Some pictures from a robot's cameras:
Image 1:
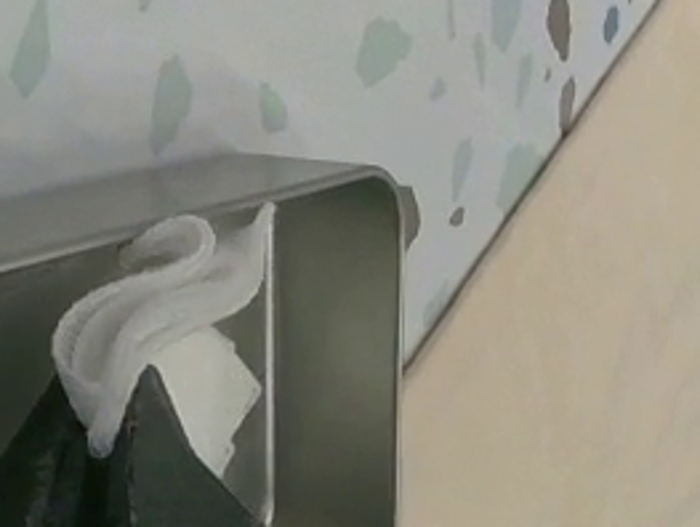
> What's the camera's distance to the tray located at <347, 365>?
20.8 centimeters.
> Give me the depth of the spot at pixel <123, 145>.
16.5 centimeters.
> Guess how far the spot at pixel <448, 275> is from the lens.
28.0 centimeters.
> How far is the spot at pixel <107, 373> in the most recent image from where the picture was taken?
13.1 centimeters.
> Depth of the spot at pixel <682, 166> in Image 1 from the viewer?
44.2 centimeters.
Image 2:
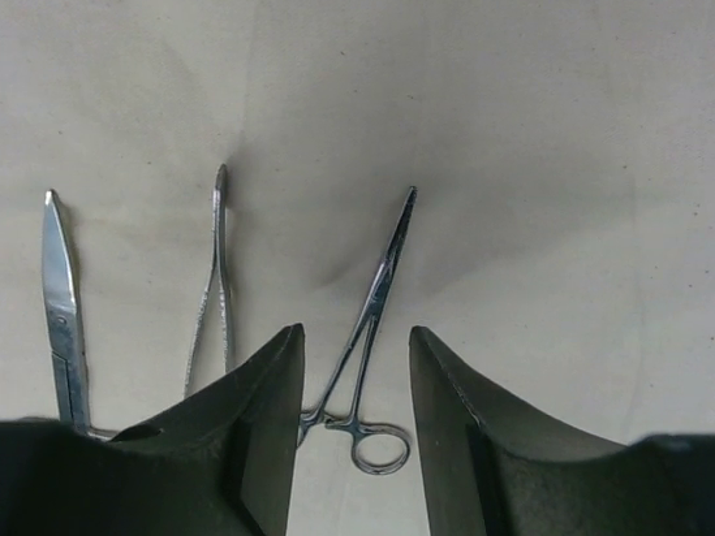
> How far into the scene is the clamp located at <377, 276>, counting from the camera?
15.8 centimeters.
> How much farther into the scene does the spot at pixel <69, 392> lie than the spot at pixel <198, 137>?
5.6 centimeters.
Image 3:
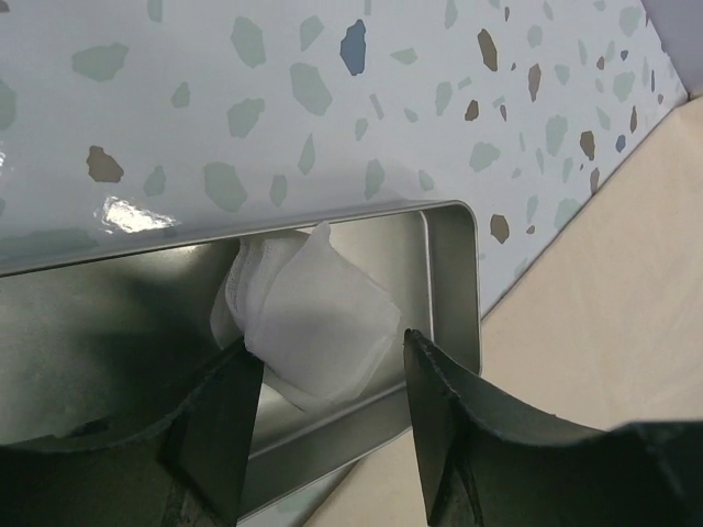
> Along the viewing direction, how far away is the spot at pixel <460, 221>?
18.5 centimeters.
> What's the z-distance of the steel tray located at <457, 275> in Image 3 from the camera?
19.8 centimeters.
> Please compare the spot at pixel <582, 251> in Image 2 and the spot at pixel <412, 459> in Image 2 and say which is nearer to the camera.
The spot at pixel <582, 251> in Image 2.
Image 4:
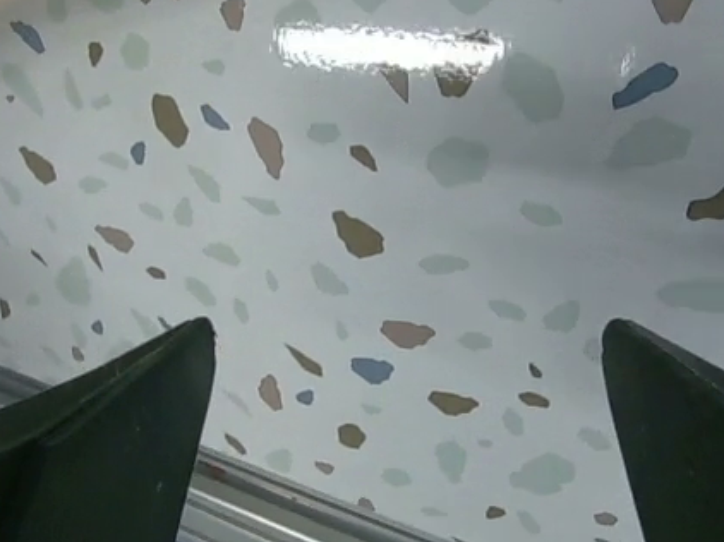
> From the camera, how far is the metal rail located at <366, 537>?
32.3 centimeters.
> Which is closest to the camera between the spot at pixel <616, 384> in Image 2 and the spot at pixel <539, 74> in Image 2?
The spot at pixel <539, 74> in Image 2.
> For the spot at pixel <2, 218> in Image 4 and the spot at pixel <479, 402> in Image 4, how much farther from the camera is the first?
9.4 centimeters.
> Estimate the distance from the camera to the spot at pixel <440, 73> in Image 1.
26.0 centimeters.
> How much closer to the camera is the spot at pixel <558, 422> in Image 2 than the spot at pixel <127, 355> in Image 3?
5.3 centimeters.
